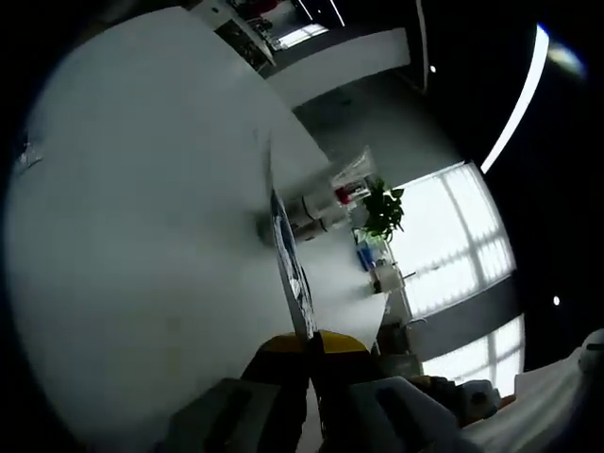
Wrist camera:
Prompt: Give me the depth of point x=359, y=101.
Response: The camera is 2667 mm from point x=359, y=101.

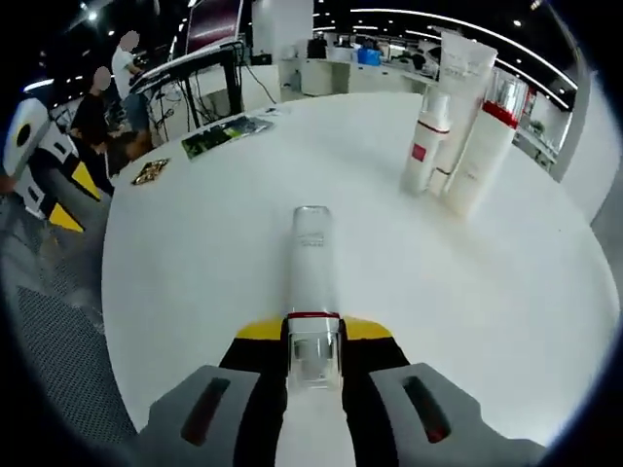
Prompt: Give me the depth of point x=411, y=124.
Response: The camera is 367 mm from point x=411, y=124.

